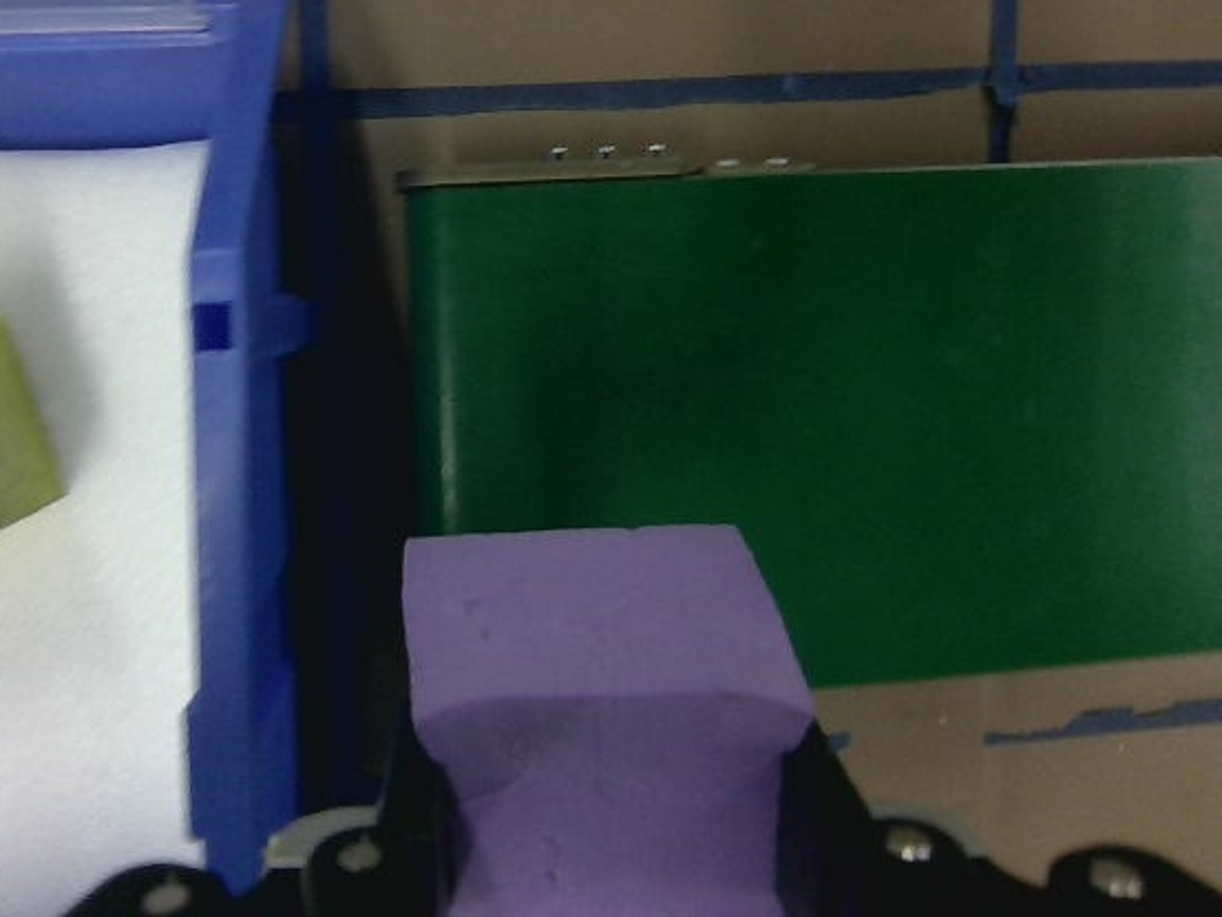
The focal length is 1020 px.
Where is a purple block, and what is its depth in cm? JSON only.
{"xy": [611, 694], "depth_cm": 14.4}
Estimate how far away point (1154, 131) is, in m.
0.347
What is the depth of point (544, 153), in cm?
33.1
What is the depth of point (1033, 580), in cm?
28.8
